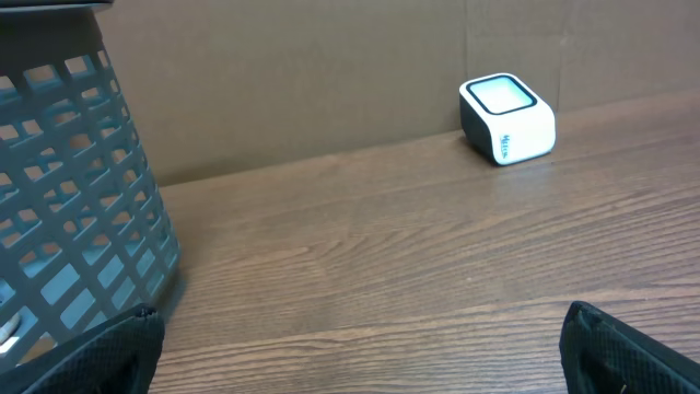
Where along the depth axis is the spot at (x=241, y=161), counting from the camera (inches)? 25.8 inches
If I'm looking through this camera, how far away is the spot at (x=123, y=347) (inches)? 3.1 inches
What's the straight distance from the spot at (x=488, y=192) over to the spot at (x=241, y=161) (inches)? 17.2 inches
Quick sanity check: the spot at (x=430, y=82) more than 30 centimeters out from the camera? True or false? true
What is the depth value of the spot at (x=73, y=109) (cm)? 25.0 centimeters
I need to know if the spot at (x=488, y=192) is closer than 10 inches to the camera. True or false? false
